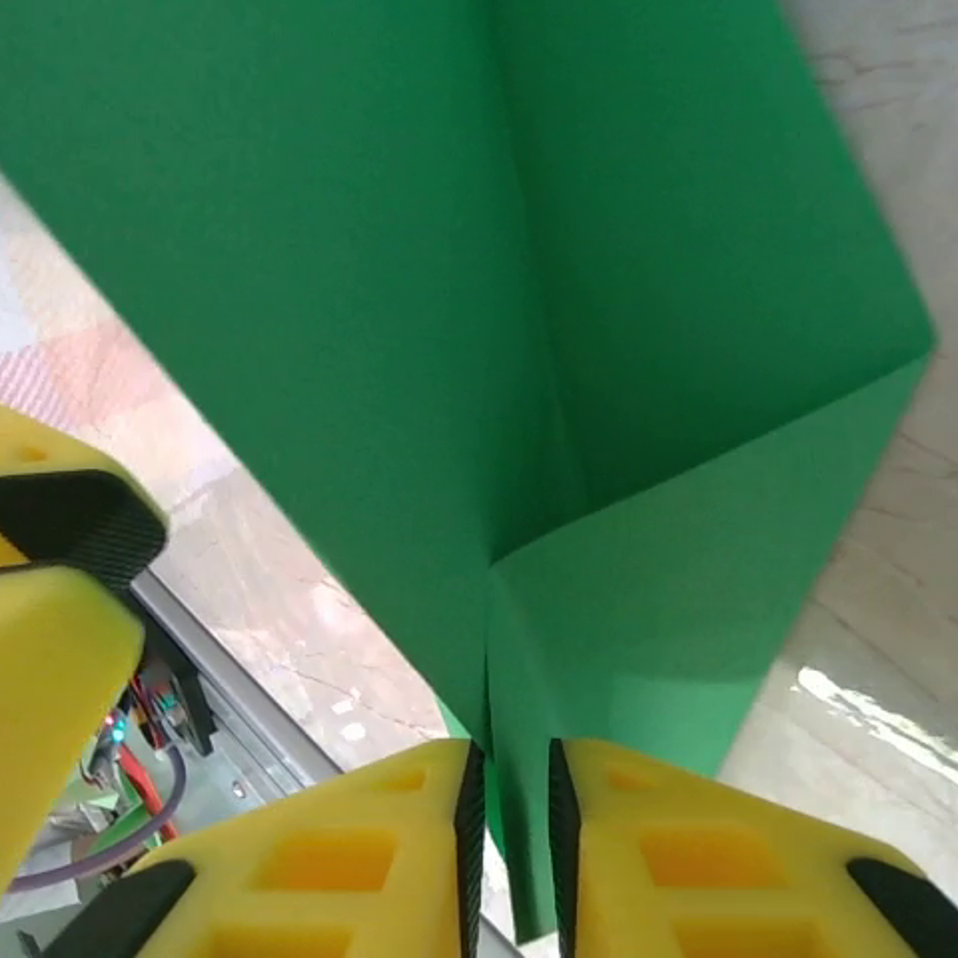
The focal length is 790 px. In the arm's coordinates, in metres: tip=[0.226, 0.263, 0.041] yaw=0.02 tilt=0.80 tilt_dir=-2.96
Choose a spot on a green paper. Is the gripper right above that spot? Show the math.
Green paper: pixel (533, 290)
Spot straight below the gripper: (537, 759)
Error right in the picture ≈ -0.019 m
Error up in the picture ≈ 0.049 m
Picture right, in the arm's axes = (cos(yaw), sin(yaw)) = (cos(0.02), sin(0.02)) = (1.000, 0.020)
Picture up, in the arm's axes = (-sin(yaw), cos(yaw)) = (-0.020, 1.000)
Move = error right · picture right + error up · picture up = -0.019 · (1.000, 0.020) + 0.049 · (-0.020, 1.000) = (-0.020, 0.049) m
Goal = tip + move = (0.226, 0.263) + (-0.020, 0.049) = (0.206, 0.312) m
Length of the move = √((-0.020)² + 0.049²) = 0.053 m
Lined up (within 0.02 m)? 0.053 ≥ 0.02, so no
